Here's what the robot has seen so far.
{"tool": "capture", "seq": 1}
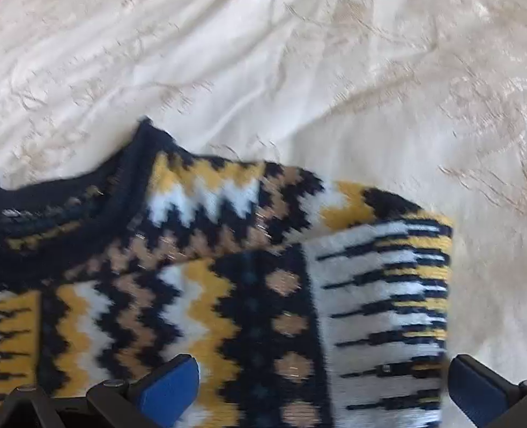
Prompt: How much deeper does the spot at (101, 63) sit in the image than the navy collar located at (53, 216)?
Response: 0.085 m

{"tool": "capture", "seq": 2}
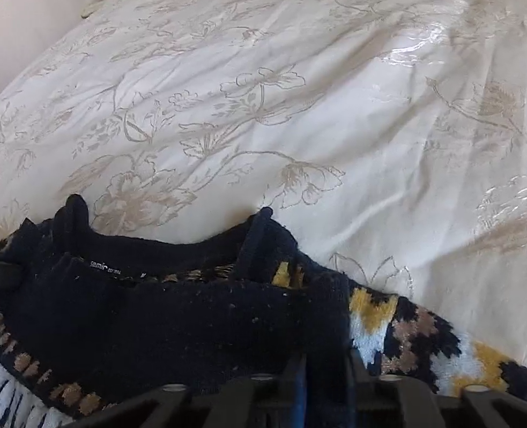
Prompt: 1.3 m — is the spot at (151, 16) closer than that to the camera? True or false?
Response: true

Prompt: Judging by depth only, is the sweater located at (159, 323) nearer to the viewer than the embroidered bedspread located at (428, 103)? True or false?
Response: true

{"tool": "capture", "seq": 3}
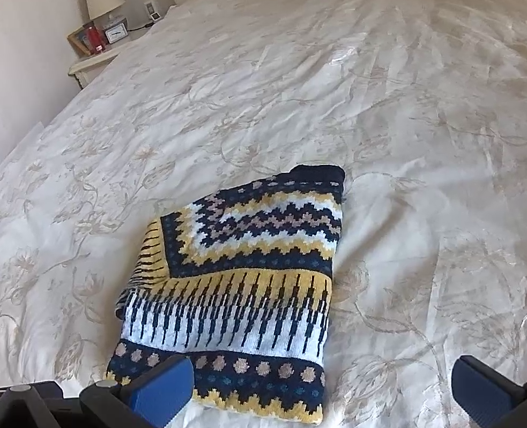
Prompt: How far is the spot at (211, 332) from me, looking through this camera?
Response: 0.317 m

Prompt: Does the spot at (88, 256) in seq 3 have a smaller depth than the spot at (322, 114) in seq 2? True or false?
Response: false

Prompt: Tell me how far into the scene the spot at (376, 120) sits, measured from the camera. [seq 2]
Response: 0.237 m

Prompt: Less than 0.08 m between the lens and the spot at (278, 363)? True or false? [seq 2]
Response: false

